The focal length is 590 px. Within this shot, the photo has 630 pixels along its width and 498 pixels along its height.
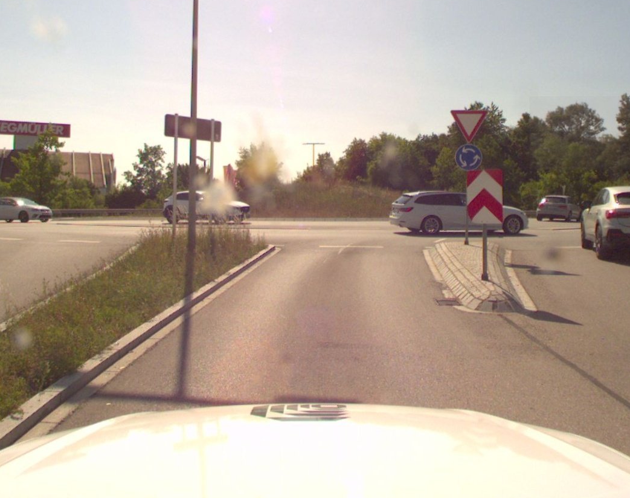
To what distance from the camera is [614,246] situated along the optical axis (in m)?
12.1

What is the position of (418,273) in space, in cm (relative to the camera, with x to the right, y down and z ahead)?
(173, 38, 1019)

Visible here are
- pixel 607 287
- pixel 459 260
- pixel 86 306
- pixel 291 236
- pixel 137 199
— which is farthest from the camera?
pixel 137 199

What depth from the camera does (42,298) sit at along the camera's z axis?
7900 millimetres

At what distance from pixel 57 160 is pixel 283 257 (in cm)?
5581

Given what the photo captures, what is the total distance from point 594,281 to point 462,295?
8.97 feet

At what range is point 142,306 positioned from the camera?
684cm

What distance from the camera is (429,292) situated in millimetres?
8522

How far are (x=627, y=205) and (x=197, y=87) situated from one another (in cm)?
907

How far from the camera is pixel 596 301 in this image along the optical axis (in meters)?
7.87

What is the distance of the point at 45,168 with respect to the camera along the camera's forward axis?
5764cm

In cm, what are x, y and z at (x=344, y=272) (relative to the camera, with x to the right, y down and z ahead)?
(48, 38, 1029)

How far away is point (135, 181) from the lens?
237 ft

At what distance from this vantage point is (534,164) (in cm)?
7364

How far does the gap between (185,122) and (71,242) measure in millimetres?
5505

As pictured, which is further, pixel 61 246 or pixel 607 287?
pixel 61 246

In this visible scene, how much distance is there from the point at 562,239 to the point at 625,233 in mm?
6588

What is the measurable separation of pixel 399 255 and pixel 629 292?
203 inches

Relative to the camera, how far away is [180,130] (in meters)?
13.2

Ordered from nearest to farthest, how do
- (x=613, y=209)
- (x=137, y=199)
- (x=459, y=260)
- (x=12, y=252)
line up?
(x=459, y=260), (x=613, y=209), (x=12, y=252), (x=137, y=199)

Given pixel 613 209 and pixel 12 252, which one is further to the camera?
pixel 12 252

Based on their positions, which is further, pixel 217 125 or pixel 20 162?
pixel 20 162

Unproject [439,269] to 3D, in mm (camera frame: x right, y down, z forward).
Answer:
(2195, 332, 10709)
